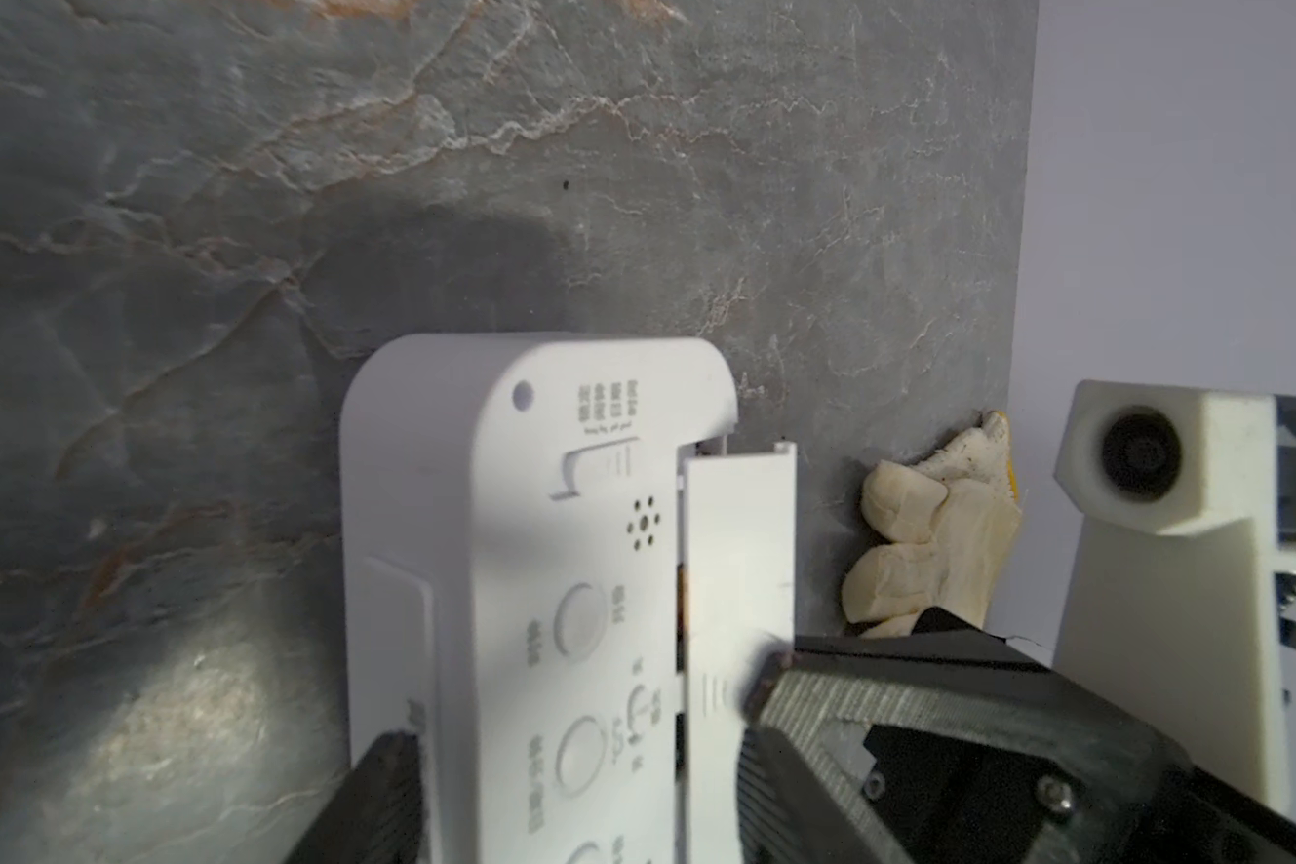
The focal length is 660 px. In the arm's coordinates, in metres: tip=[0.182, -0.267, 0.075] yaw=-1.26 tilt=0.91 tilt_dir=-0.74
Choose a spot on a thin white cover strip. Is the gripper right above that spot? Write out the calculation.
Thin white cover strip: at (735, 547)
Spot straight below the gripper: (513, 739)
Offset right in the picture ≈ 0.050 m
Offset up in the picture ≈ 0.020 m
Picture right, in the arm's axes = (cos(yaw), sin(yaw)) = (cos(-1.26), sin(-1.26)) = (0.306, -0.952)
Picture up, in the arm's axes = (-sin(yaw), cos(yaw)) = (0.952, 0.306)
Move = offset right × picture right + offset up × picture up = 0.050 × (0.306, -0.952) + 0.020 × (0.952, 0.306) = (0.034, -0.041) m
Target = tip + move = (0.182, -0.267) + (0.034, -0.041) = (0.216, -0.308) m
Length of the move = √(0.034² + (-0.041)²) = 0.053 m
Lined up (within 0.02 m)? 0.053 ≥ 0.02, so no
